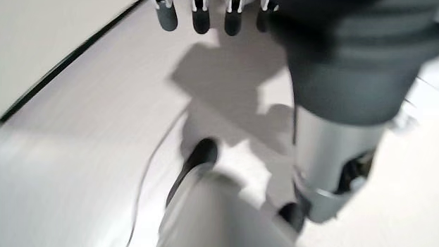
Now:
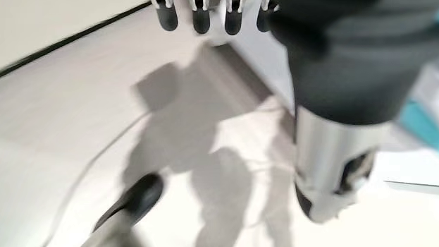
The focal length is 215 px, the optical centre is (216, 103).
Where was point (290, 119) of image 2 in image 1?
hidden
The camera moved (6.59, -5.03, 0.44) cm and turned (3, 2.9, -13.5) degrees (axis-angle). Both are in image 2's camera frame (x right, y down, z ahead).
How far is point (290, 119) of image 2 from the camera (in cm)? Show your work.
Match in image 1: hidden, so can't triangulate
Depth ≈ 58.3 cm
